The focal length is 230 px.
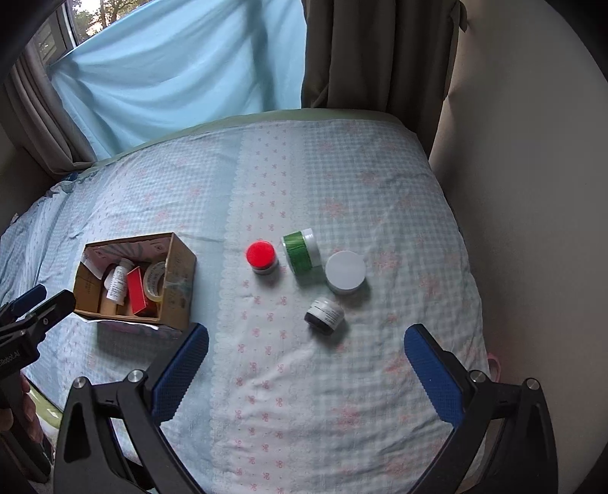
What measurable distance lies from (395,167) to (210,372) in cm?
59.7

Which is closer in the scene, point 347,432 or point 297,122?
point 347,432

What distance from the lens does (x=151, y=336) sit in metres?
0.373

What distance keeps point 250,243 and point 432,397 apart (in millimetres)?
417

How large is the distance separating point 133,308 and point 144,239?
14.1 cm

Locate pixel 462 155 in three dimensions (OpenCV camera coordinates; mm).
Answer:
(484, -319, 537)

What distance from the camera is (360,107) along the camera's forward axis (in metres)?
0.655

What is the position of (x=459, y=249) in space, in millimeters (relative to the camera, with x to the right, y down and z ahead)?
(326, -22, 410)

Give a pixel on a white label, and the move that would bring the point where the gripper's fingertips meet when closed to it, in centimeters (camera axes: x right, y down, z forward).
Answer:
[325, 310], offset (3.0, 3.7, 21.0)

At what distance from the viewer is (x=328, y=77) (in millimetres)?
557

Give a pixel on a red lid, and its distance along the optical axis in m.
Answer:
[261,257], 0.396 m

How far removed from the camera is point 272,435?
29.2 centimetres

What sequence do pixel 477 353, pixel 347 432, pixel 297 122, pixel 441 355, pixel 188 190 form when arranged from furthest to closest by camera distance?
1. pixel 297 122
2. pixel 188 190
3. pixel 477 353
4. pixel 347 432
5. pixel 441 355

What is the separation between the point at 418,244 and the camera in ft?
1.363

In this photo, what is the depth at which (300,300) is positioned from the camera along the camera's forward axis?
1.306 feet

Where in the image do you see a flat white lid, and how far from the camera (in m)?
(346, 272), 0.370 m

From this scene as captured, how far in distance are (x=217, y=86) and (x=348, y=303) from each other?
94.0 cm

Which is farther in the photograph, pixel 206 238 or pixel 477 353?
pixel 206 238

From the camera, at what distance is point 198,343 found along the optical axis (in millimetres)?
95

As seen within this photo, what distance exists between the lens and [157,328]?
0.306 metres
